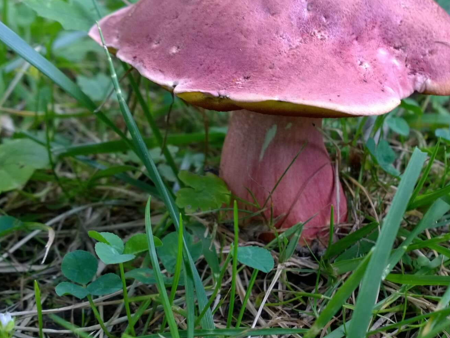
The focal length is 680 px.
From the lens, the grass blade at [146, 155] is about 18.1 cm away.
The depth at the mushroom stem is 20.2 cm.
Measured from the camera, the spot at [236, 87] is 16.4 cm away.
The distance separating the mushroom stem at [282, 172] and the grass blade at [146, 155] is roughly 4.2 cm.
The actual distance between the spot at [278, 54] and the spot at [375, 103] is close to 2.7 cm.
The image puts the spot at [218, 47] at a depth of 17.4 cm.
